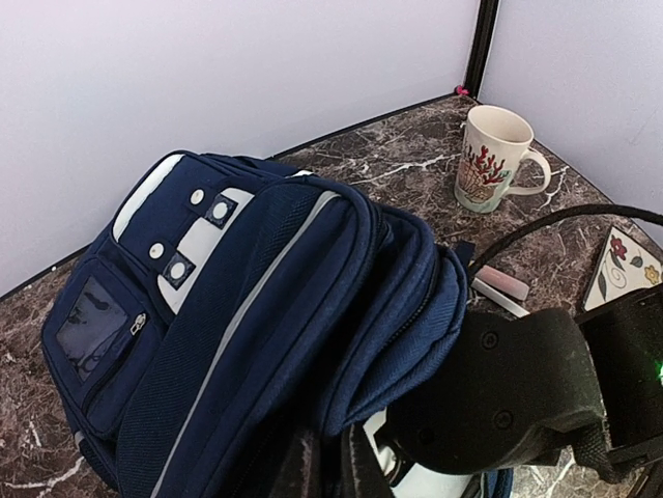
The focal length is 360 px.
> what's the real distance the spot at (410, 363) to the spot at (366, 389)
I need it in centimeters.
1.4 centimeters
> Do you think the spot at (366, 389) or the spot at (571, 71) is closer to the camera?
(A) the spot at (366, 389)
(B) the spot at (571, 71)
(A)
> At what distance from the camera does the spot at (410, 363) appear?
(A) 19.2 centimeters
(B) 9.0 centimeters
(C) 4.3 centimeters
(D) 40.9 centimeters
(B)
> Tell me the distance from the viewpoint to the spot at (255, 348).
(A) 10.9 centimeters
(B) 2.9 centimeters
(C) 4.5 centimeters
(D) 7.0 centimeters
(A)
